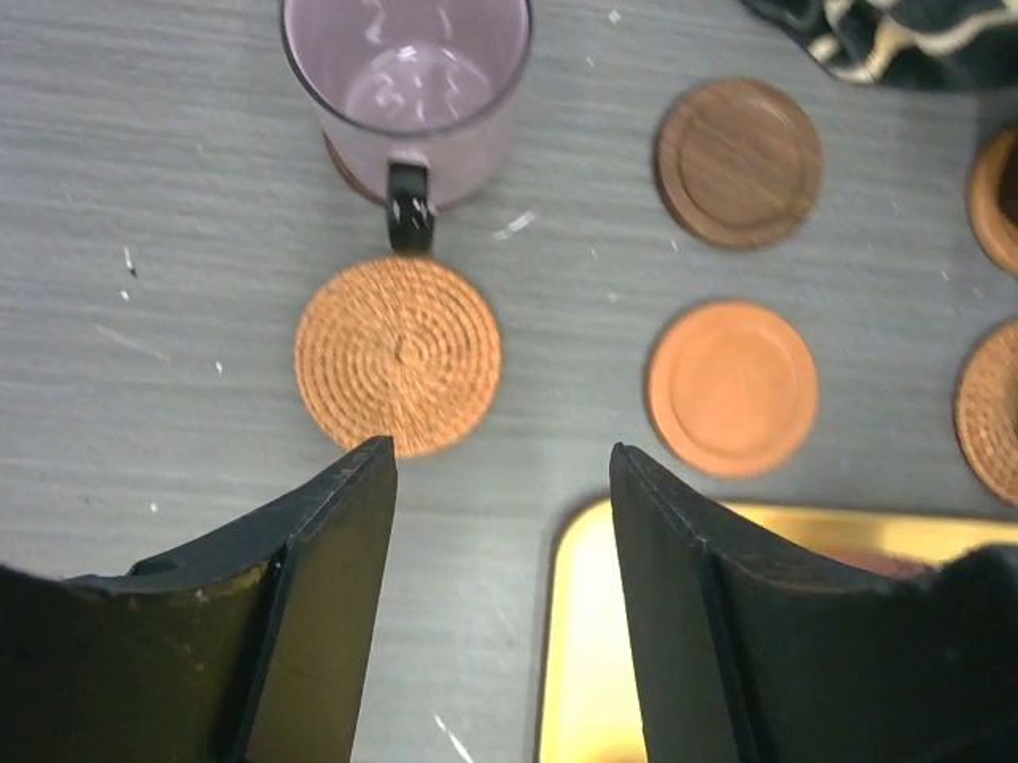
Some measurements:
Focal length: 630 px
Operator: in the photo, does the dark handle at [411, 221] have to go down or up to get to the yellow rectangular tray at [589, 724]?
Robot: down
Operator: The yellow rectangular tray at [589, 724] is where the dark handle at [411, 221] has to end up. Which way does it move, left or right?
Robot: right
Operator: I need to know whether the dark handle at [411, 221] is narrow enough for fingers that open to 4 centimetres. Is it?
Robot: yes
